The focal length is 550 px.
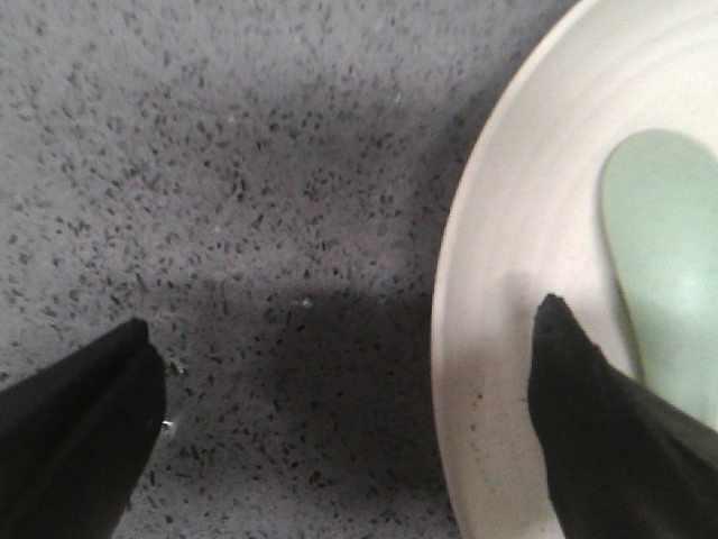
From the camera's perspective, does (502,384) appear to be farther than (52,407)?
Yes

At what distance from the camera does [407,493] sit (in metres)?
0.15

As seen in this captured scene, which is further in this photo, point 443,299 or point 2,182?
point 2,182

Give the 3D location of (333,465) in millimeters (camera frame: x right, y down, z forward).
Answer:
(-7, 58, 145)

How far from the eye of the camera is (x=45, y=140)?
150 millimetres

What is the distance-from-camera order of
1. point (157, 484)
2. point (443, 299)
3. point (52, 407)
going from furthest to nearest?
1. point (157, 484)
2. point (443, 299)
3. point (52, 407)

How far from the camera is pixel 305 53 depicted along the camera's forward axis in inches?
6.12

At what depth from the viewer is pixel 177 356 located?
0.15 m

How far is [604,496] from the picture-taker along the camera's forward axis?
8.0 cm

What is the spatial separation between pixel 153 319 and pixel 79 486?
76mm

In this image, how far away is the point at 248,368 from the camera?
5.78 inches

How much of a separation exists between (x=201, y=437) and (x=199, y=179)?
0.07 metres

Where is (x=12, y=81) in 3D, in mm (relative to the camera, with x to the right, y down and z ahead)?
(-95, -44, 151)

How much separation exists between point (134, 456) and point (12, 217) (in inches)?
3.60

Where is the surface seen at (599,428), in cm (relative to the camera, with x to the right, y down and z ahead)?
(3.6, 2.7, 8.3)

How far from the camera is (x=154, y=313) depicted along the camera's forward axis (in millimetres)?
147

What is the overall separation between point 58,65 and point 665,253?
0.17 m

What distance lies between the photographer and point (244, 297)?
14.9 centimetres

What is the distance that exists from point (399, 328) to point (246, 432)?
0.05 m

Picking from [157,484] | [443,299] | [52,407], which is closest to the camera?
[52,407]

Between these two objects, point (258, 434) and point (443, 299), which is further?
point (258, 434)

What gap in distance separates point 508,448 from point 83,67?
0.15 m

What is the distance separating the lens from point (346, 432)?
0.15m
